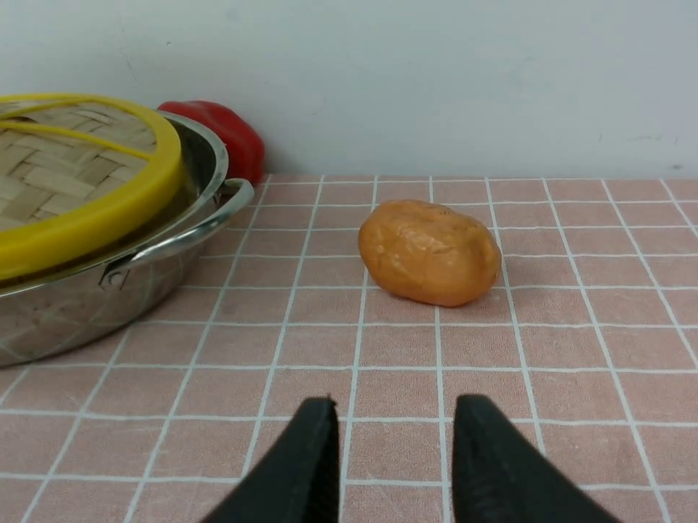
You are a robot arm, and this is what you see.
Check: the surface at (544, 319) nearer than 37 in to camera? Yes
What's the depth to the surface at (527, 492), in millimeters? The z-distance from the camera to the surface at (527, 492) is 81 mm.
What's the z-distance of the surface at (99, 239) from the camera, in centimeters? The z-distance from the camera to the surface at (99, 239) is 37.4 cm.
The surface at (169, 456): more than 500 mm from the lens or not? No
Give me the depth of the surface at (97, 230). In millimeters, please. Measured from the camera, the surface at (97, 230) is 372 mm away.
